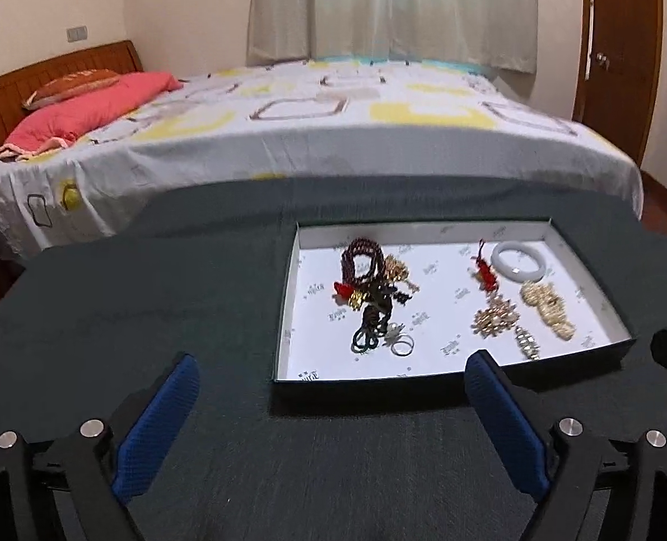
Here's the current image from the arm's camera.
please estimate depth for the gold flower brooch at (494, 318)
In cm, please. The camera is 29.1 centimetres from the gold flower brooch at (494, 318).
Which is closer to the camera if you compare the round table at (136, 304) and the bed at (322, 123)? I'd say the round table.
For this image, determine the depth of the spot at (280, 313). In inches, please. About 11.5 inches.
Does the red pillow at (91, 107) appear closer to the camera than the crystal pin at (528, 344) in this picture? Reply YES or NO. NO
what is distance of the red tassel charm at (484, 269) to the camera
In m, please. Depth: 0.343 metres.
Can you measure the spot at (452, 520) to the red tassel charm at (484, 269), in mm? ~251 millimetres
